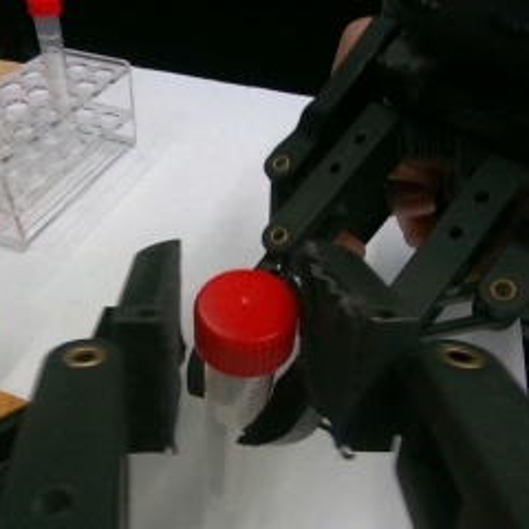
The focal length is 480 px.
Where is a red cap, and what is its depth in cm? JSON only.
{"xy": [243, 322], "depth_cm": 9.5}
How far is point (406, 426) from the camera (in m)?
0.07
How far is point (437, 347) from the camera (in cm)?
7.0
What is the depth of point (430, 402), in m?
0.06
